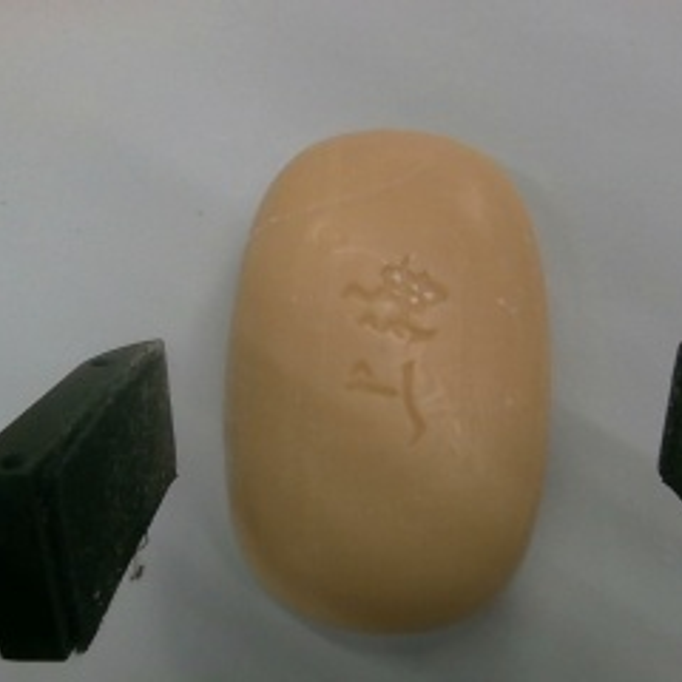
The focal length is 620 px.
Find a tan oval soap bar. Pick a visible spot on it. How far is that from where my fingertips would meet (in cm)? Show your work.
Where the fingertips would meet: pixel (417, 376), depth ≈ 11.2 cm
Tan oval soap bar: pixel (387, 362), depth ≈ 10.0 cm
Ahead = object depth − fingertip depth = 10.0 − 11.2 = -1.2 cm
Right of the fingertips ≈ -0.6 cm
Down from the fingertips ≈ -0.3 cm
Straight-line distance = √(ahead² + right² + down²) = √((-1.2)² + (-0.6)² + (-0.3)²) = 1.4 cm
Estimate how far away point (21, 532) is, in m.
0.062
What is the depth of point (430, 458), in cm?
9.8
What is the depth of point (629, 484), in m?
0.120
